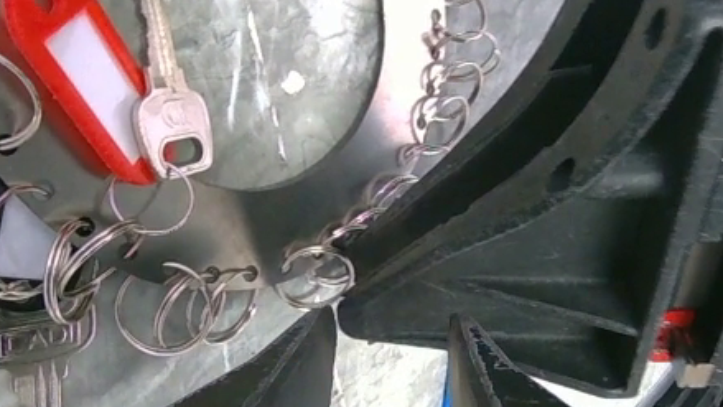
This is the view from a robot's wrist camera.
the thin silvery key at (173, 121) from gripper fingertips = 6.9 cm
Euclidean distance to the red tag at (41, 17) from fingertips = 9.4 cm
